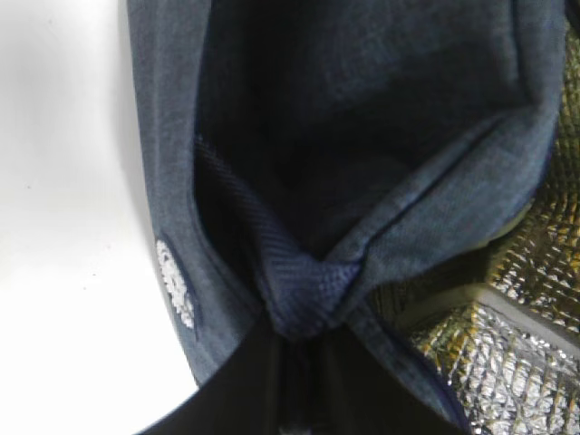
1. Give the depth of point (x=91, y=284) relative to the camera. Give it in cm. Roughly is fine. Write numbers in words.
twenty-two centimetres
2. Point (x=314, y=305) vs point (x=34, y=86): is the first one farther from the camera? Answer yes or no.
no
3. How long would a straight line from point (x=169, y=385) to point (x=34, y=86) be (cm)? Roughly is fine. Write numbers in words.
sixteen centimetres
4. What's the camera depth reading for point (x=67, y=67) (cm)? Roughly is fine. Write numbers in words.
twenty-two centimetres
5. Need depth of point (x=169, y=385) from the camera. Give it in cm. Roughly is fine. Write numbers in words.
twenty-three centimetres
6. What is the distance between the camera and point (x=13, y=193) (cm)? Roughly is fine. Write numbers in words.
twenty-one centimetres
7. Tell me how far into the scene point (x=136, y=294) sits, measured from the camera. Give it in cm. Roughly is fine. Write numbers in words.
twenty-two centimetres
